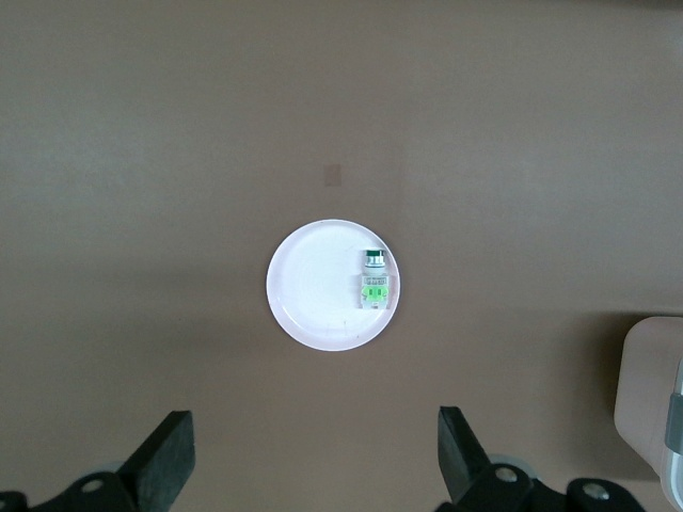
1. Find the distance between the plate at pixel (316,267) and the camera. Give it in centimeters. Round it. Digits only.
58
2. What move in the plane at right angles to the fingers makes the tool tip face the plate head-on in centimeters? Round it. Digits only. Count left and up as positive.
(+3, +2)
